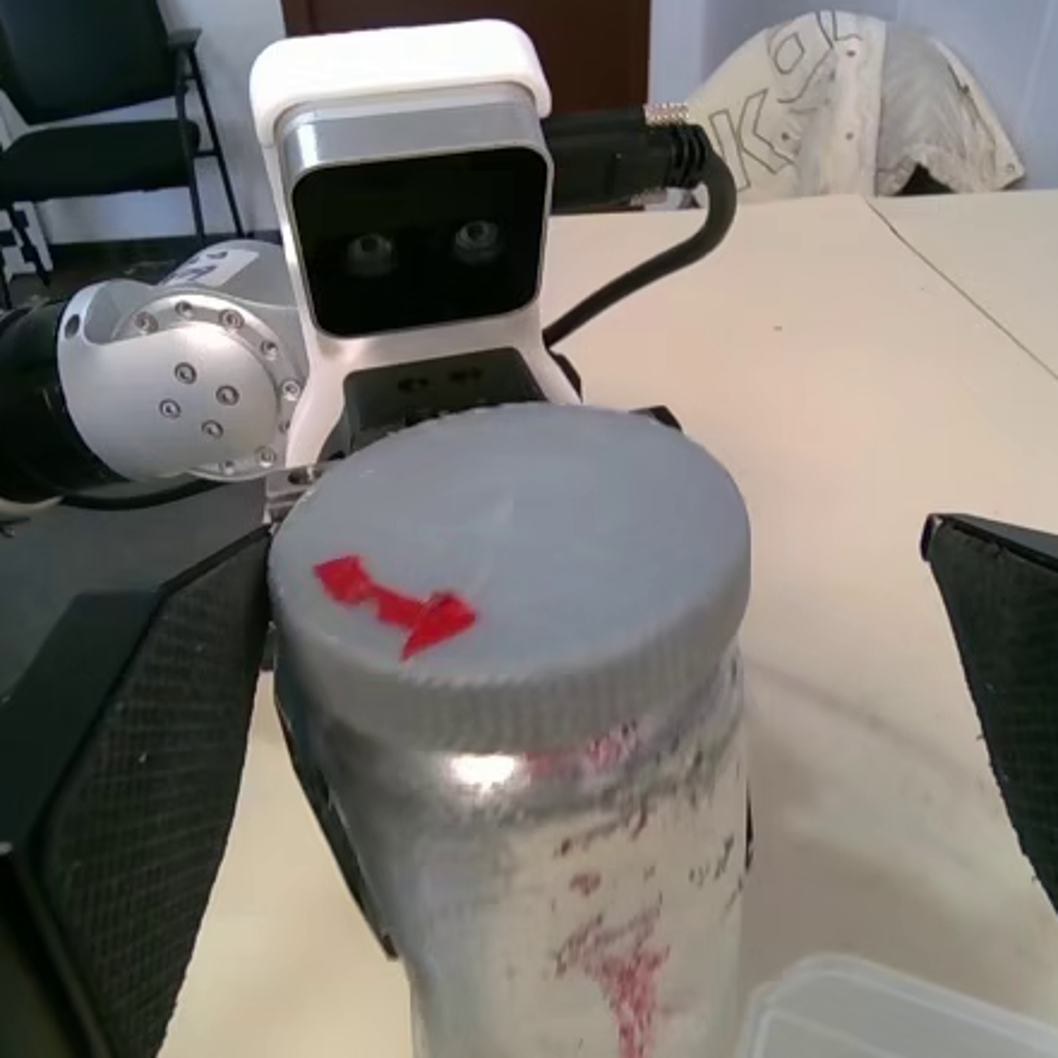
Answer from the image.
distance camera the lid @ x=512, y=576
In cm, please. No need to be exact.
~9 centimetres

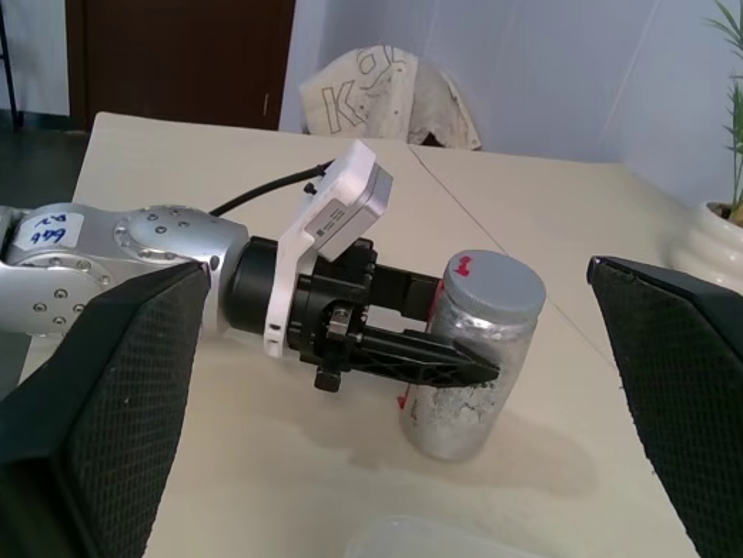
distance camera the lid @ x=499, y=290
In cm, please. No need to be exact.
~27 centimetres

